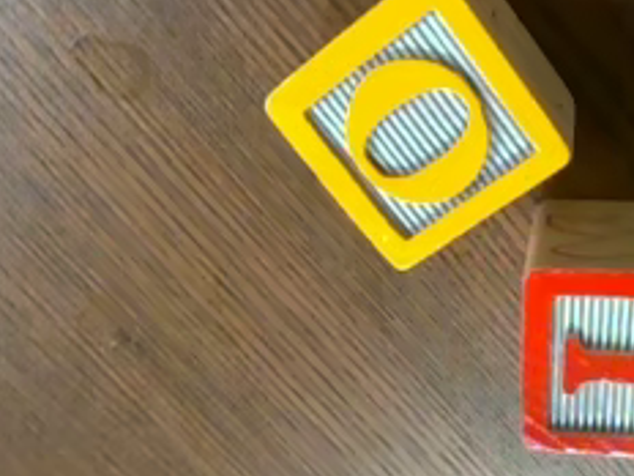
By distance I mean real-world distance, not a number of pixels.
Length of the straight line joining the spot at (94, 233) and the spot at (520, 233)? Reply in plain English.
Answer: Just about 80 mm.
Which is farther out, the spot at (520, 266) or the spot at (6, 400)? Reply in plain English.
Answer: The spot at (6, 400) is farther.
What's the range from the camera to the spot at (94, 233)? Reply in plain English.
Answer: 174 mm.
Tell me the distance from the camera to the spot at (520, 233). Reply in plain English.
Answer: About 149 mm from the camera.
